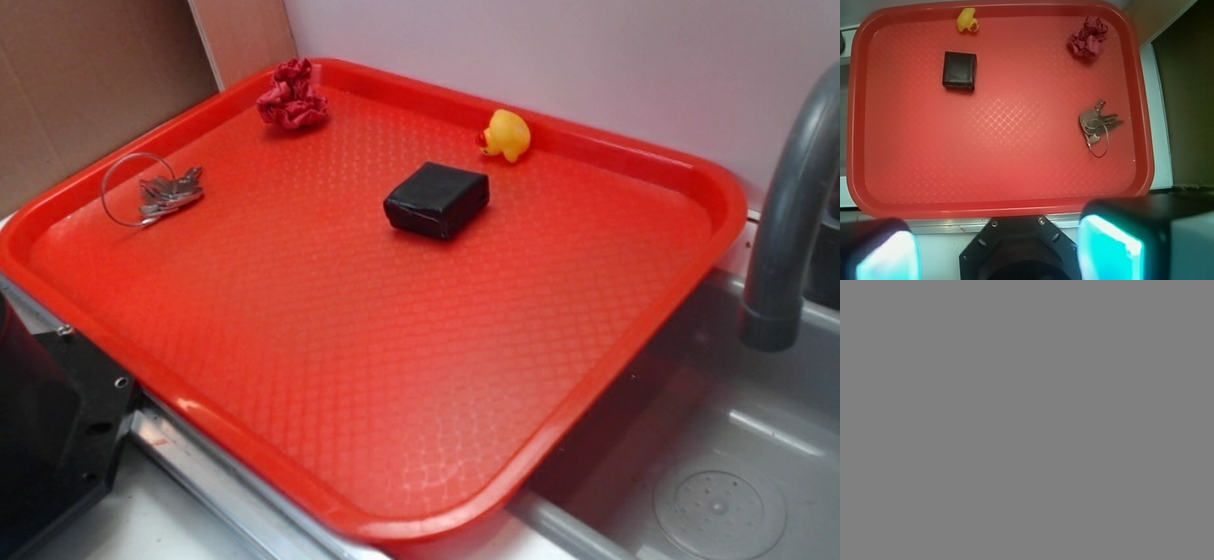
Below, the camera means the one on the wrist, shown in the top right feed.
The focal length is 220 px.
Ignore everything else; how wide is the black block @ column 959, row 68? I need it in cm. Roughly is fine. Looks like 4 cm.
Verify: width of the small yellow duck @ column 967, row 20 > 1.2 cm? Yes
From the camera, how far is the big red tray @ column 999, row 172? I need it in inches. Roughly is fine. Somewhere near 12 in.
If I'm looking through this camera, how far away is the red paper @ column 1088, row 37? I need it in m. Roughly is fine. The depth is 0.27 m.
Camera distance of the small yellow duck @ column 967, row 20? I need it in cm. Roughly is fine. About 30 cm from the camera.
